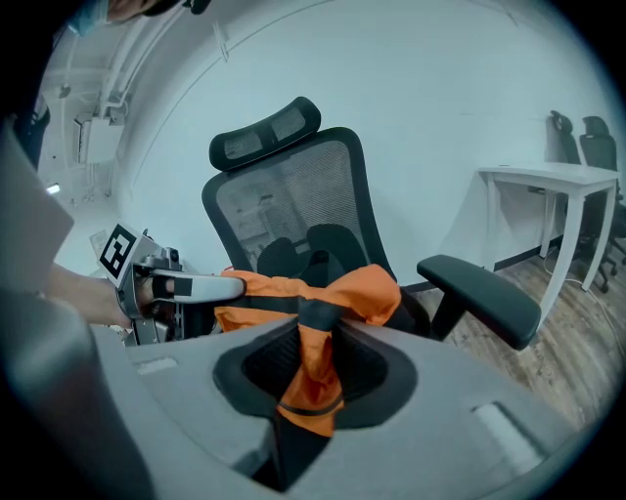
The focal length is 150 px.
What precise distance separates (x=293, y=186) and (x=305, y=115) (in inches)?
8.78

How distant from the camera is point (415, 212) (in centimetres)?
73.7

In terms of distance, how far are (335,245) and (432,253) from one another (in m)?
0.79

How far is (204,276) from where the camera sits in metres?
0.13

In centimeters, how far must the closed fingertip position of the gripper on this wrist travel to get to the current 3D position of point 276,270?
34.1

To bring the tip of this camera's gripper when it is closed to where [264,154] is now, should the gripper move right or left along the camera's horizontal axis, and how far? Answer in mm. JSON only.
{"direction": "left", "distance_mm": 150}

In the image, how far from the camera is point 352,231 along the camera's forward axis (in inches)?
16.20

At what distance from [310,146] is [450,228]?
908 millimetres

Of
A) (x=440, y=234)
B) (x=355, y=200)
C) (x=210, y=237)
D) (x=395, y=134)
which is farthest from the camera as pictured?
(x=210, y=237)

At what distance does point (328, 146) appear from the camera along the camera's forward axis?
0.41m

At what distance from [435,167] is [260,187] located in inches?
34.63

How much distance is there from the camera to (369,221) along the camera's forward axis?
40.3 centimetres

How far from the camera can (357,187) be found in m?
0.41

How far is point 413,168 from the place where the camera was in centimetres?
65.2

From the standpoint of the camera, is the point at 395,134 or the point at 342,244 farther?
the point at 395,134

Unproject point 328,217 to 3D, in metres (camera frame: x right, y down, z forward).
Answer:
(0.041, -0.082, 0.419)

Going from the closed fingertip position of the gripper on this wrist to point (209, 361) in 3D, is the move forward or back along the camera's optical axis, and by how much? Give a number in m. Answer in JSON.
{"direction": "back", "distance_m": 0.063}

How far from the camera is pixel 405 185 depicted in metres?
0.70

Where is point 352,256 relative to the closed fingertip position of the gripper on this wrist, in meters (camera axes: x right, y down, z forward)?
(0.117, -0.022, 0.307)

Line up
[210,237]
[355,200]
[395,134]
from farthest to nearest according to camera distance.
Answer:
[210,237] > [395,134] > [355,200]

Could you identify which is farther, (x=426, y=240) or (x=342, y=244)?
(x=426, y=240)

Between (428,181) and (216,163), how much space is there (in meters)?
0.98

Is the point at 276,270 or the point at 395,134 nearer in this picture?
the point at 276,270

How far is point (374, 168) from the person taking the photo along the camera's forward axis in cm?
70.9

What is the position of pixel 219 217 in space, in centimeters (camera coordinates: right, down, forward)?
(-31.7, -9.5, 44.4)

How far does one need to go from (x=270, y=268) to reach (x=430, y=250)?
93.8 cm

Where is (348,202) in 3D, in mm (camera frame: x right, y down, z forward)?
(101, -125, 414)
